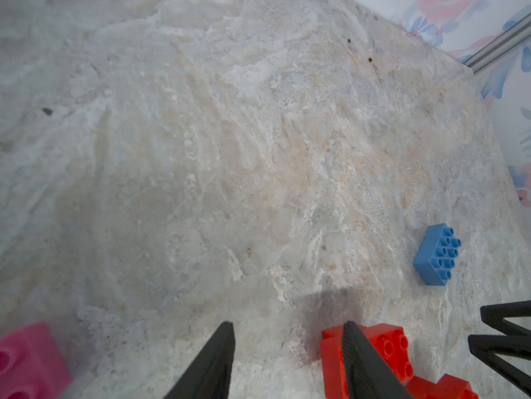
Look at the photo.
How long is the blue brick seen at x=434, y=262 at its longest point? (Unit: inches) Roughly is fine.
Answer: 3
How far into the scene is the blue brick seen at x=434, y=262, counting from the camera? (Unit: inches) Roughly is fine.
Answer: 9
